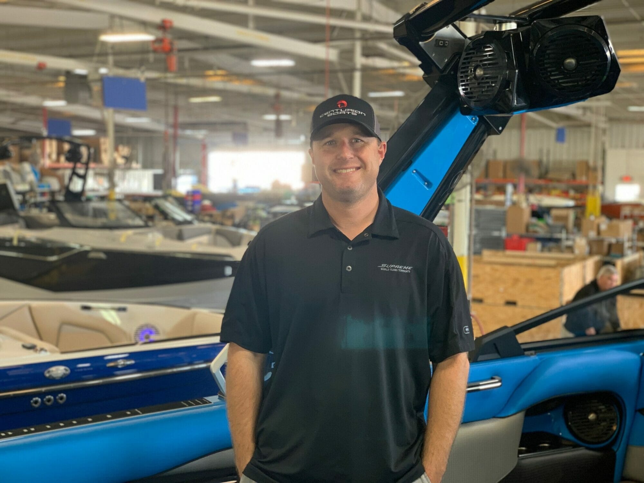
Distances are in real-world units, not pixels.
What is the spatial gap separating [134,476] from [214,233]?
19.8 feet

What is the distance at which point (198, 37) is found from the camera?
15.1 meters

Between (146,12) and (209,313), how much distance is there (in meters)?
7.70

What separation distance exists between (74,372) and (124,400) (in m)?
0.28

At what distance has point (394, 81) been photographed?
1861 cm

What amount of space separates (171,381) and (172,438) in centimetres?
103

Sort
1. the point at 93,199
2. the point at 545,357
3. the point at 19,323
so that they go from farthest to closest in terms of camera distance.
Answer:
1. the point at 93,199
2. the point at 19,323
3. the point at 545,357

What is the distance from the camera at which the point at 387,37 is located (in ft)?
39.8

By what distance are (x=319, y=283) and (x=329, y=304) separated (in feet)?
0.19

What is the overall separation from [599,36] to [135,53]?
1534 cm

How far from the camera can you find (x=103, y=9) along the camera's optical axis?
9.65 metres

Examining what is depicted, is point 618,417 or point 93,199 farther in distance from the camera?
point 93,199

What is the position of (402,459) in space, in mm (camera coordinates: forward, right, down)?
(1541, 194, 522)

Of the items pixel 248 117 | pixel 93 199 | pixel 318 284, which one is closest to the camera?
pixel 318 284

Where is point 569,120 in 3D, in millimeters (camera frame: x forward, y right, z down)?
(26438, 10202, -4978)

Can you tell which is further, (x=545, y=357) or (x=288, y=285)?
(x=545, y=357)

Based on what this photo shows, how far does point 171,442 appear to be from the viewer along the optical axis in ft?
6.34

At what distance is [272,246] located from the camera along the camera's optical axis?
1593mm

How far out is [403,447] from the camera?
155cm

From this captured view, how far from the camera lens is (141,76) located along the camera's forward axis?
1238 centimetres

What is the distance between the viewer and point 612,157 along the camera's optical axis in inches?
1114

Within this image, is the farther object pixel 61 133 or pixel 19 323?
pixel 61 133

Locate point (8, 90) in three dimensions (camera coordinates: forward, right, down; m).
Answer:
(23.52, -11.48, -5.52)
